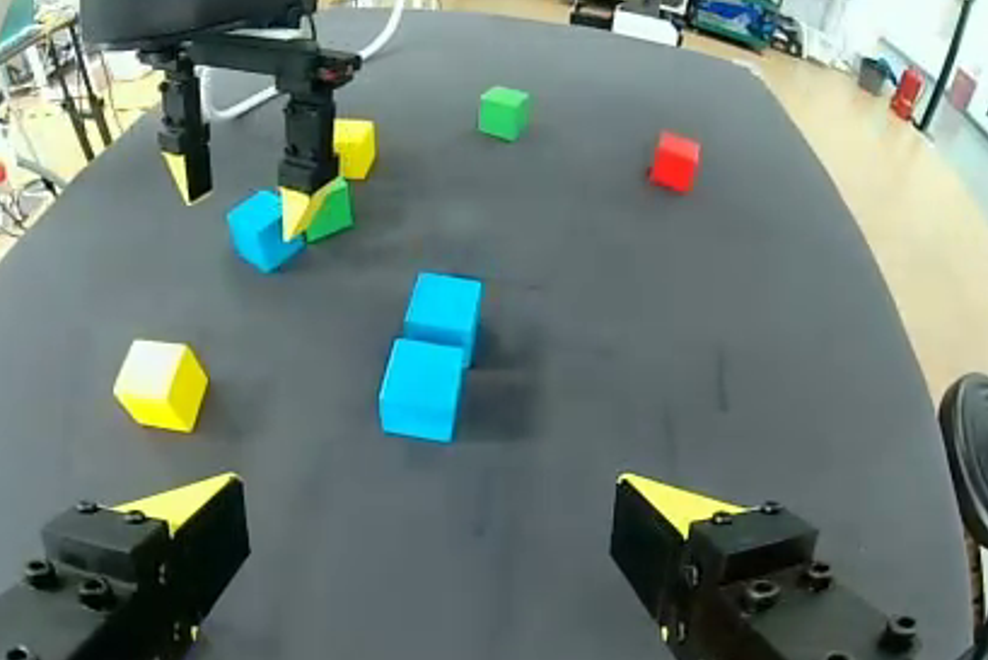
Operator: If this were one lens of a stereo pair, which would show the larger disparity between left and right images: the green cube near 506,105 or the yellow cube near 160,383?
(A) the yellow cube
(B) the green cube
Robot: A
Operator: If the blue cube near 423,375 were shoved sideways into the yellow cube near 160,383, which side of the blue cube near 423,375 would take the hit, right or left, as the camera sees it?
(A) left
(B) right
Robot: A
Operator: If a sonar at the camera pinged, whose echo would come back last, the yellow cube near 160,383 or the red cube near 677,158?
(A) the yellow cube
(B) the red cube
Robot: B
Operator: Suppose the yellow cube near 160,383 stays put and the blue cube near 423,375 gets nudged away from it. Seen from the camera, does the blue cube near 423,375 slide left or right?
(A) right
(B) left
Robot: A
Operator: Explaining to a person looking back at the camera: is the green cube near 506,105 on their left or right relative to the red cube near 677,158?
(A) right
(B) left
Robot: A
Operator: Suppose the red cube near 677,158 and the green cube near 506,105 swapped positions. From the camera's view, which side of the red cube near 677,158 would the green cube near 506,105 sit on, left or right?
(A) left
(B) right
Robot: B
